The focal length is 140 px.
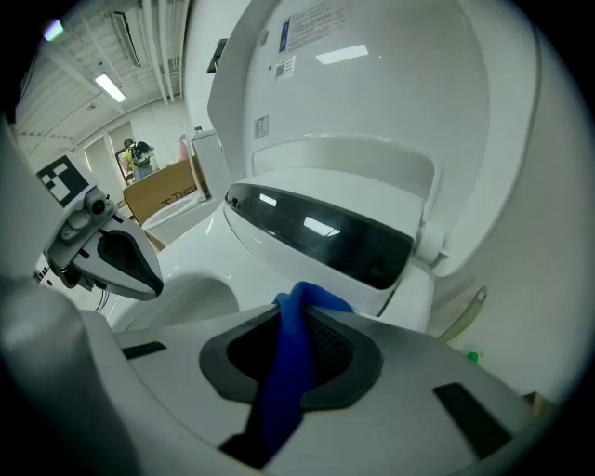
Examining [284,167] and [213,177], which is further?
[213,177]

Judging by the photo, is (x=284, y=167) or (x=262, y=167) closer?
(x=284, y=167)

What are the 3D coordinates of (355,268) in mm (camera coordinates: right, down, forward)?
(42, 23, 95)

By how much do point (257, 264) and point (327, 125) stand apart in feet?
0.628

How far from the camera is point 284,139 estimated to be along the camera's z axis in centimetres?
19.9

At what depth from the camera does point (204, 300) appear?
0.955 ft

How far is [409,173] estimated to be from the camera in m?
0.106

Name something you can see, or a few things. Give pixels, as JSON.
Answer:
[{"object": "cloth", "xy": [288, 367]}]

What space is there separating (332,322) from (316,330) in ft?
0.044

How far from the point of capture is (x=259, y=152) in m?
0.253

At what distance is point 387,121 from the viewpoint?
3.87 inches

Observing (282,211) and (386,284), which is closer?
(386,284)

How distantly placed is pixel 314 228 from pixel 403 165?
0.348 feet

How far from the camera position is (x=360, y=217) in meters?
0.103

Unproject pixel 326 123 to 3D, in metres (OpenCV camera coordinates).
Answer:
(0.037, -0.139, 0.143)

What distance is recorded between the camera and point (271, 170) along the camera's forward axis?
10.09 inches

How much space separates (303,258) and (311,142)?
0.509 ft

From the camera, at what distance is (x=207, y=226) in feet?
0.861
